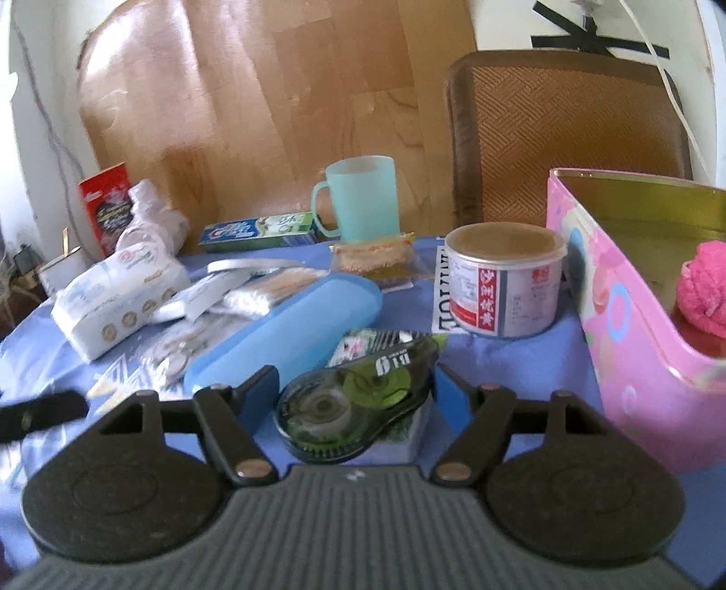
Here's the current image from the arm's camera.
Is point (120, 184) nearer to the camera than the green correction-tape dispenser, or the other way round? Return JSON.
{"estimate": "green correction-tape dispenser"}
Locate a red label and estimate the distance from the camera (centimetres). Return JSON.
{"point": [487, 301], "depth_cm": 20}
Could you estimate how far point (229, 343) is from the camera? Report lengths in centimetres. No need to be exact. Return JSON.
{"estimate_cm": 20}
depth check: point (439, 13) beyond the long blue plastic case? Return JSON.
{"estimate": true}
